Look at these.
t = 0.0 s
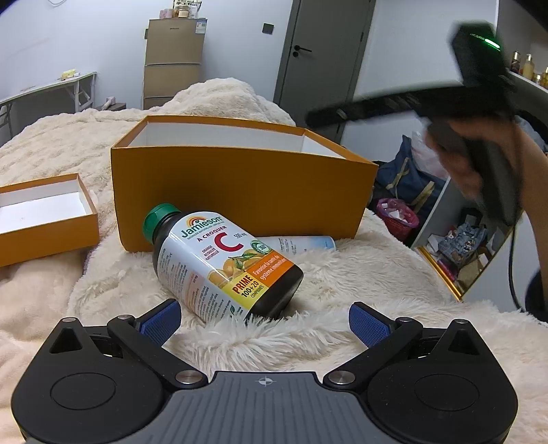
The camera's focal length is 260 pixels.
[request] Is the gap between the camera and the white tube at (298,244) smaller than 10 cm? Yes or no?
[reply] No
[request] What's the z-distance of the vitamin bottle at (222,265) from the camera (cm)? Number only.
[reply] 15
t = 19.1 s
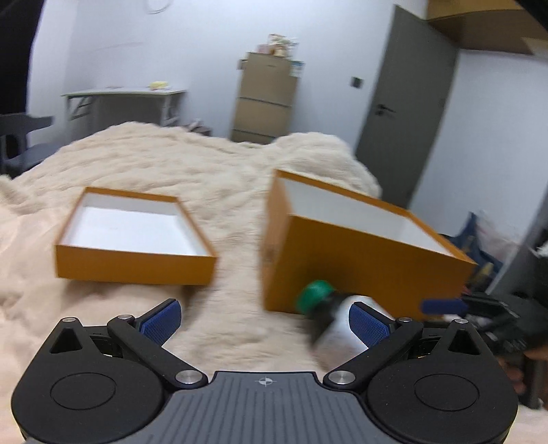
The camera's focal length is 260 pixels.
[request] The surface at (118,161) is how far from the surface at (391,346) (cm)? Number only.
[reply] 93
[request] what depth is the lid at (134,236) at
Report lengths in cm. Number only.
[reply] 39
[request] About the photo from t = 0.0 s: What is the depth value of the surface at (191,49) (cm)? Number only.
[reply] 121
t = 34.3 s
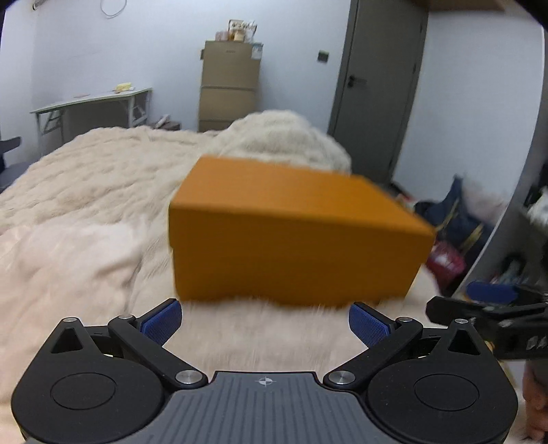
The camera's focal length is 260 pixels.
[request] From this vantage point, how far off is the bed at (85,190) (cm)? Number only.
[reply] 58
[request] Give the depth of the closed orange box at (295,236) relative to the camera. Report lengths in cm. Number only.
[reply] 21
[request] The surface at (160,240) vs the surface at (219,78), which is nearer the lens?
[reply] surface at (160,240)
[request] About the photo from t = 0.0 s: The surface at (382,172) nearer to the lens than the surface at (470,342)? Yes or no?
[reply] No
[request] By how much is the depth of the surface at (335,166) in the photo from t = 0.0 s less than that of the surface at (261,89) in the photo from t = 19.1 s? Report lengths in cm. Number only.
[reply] 122
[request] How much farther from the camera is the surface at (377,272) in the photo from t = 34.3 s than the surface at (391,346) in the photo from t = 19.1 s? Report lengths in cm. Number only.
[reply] 16
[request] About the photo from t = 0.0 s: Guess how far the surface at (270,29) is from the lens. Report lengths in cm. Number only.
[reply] 150
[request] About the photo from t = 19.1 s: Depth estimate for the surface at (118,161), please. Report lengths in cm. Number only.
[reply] 75
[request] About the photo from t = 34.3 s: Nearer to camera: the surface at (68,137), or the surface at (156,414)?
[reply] surface at (156,414)
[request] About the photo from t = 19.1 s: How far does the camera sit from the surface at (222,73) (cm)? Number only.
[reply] 173
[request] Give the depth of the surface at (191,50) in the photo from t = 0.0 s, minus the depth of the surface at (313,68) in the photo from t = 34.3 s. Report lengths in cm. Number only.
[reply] -46
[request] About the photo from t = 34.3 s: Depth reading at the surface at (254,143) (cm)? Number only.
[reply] 60
